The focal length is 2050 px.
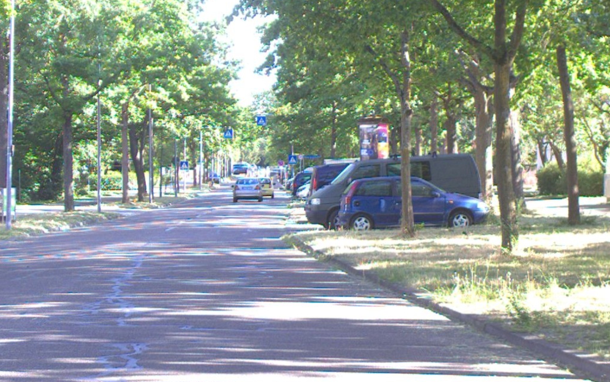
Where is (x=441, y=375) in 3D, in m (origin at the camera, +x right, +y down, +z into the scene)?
(1.04, 1.39, 15.59)

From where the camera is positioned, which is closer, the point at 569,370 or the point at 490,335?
the point at 569,370

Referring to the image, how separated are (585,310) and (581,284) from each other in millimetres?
4365

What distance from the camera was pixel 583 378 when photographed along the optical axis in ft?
51.7

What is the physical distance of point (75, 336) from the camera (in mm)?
18943

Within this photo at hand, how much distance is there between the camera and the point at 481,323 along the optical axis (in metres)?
21.3

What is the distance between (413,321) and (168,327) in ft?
9.52

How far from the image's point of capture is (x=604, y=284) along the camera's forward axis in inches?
1015

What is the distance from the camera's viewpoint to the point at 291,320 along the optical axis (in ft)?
69.9

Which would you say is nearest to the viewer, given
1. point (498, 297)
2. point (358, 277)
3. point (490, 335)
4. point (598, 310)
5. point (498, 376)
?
point (498, 376)

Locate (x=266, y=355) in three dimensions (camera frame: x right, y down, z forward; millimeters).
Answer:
(-320, 1363, 17114)

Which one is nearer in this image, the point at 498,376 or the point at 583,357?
the point at 498,376

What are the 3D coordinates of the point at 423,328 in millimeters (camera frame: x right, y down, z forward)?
(1170, 1346, 20296)

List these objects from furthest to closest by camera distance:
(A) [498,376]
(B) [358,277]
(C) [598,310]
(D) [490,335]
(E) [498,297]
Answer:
(B) [358,277], (E) [498,297], (C) [598,310], (D) [490,335], (A) [498,376]

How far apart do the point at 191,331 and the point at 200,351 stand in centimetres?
221

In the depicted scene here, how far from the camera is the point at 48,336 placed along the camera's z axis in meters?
18.9

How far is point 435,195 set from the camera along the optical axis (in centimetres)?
5083

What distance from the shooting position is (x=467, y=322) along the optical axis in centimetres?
2127

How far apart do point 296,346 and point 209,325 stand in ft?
7.90

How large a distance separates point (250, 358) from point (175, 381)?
2.04m

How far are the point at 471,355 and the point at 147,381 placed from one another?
11.9ft

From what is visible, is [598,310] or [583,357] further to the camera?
[598,310]

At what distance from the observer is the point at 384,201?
5074 centimetres
